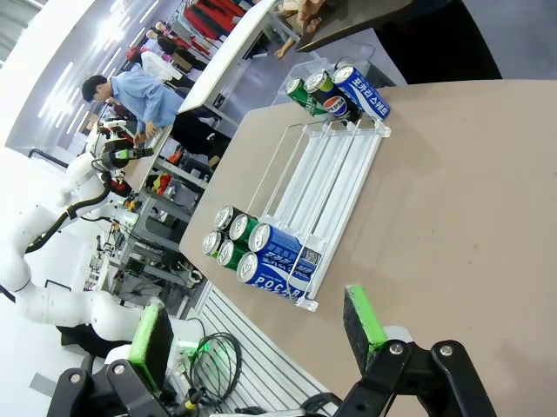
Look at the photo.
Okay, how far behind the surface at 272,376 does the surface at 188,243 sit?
About 348 millimeters.
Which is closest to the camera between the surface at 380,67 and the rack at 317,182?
Pretty sure it's the rack at 317,182.
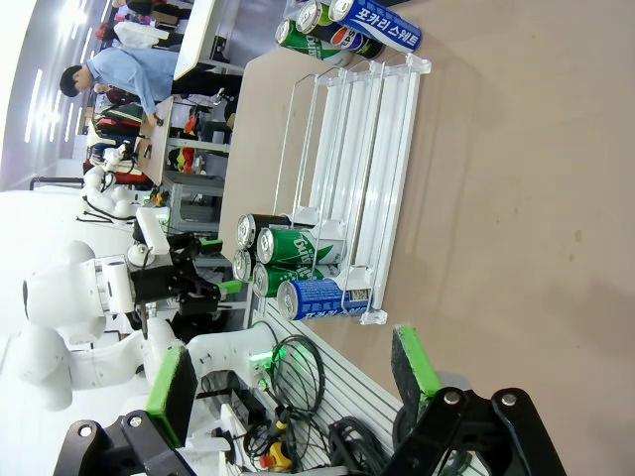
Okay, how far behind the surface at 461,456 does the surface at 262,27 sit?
About 2671 millimeters.
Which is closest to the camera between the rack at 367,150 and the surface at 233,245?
Pretty sure it's the rack at 367,150.
